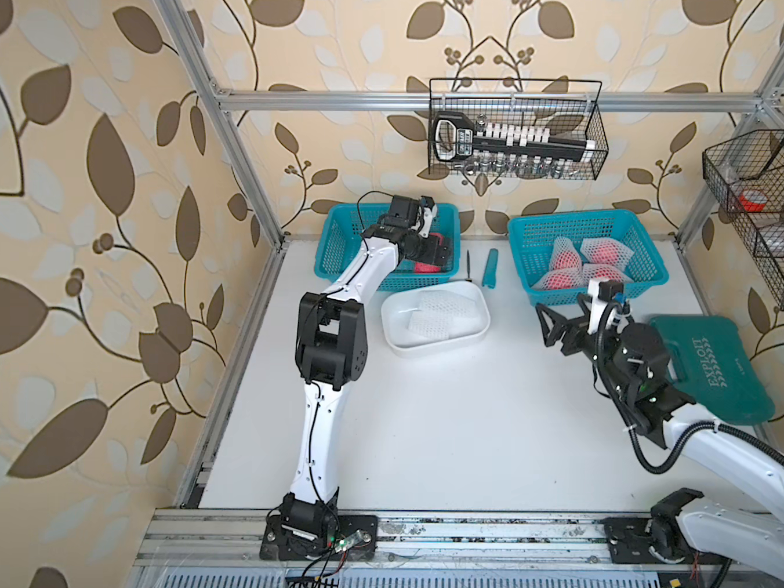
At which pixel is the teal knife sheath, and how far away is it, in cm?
(488, 279), 114.0 cm
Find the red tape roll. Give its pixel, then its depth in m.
(751, 201), 0.825 m
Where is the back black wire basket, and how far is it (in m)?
(479, 126), 0.819 m
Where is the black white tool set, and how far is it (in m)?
(456, 137), 0.851 m
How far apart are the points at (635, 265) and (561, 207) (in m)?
0.25
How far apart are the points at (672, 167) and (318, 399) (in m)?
1.00
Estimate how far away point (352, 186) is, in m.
1.13
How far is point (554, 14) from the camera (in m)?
0.82
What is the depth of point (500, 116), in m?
0.95
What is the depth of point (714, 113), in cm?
98.0
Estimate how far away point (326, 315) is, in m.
0.65
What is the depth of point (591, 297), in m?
0.70
